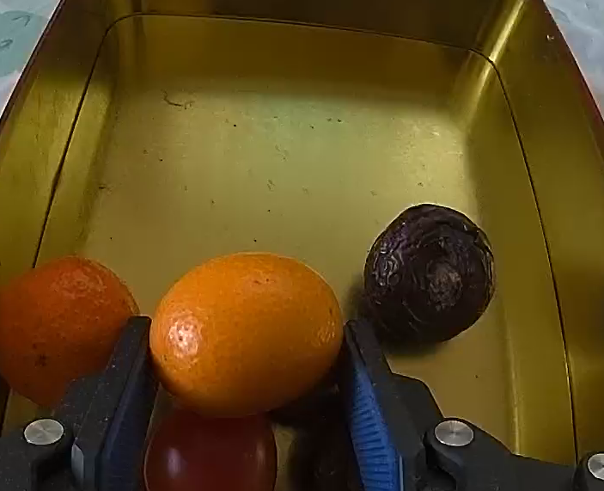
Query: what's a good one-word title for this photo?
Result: fruit
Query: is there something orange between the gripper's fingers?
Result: yes, a smooth oval orange one is between them.
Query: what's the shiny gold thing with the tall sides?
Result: a metal tin
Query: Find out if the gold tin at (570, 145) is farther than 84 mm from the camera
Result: yes
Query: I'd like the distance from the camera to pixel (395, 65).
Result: It's roughly 211 mm from the lens.
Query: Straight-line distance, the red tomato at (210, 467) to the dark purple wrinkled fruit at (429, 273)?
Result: Around 76 mm, point to point.
